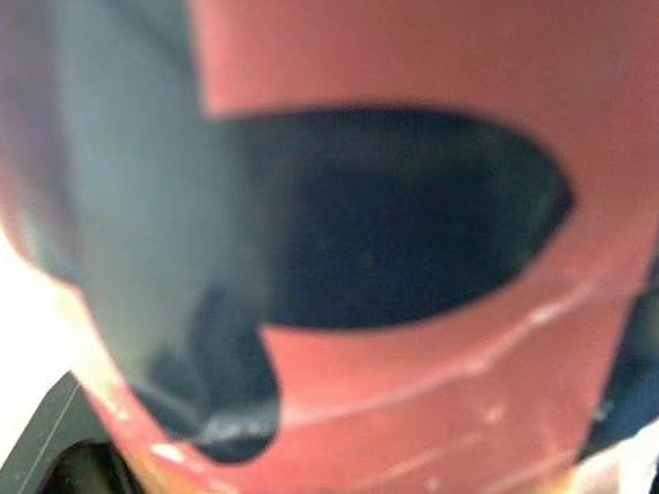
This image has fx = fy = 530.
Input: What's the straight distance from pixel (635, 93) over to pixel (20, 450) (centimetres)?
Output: 8 cm
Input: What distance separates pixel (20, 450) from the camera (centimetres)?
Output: It's 6 cm away.
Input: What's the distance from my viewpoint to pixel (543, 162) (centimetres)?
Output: Depth: 5 cm.
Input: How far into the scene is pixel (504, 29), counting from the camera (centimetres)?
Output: Approximately 4 cm.
